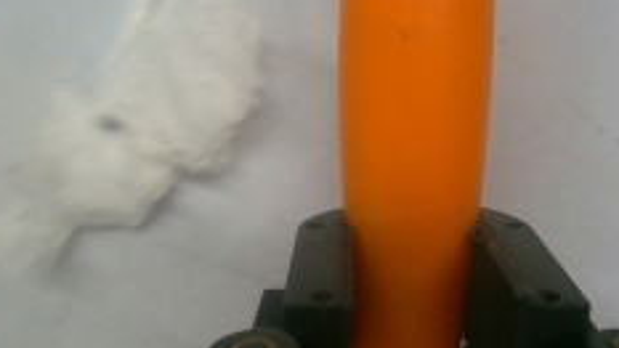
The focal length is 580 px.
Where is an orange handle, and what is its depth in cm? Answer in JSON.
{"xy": [415, 25], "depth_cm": 8.2}
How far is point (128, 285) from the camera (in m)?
0.145
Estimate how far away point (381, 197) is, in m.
0.090
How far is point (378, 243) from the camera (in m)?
0.092
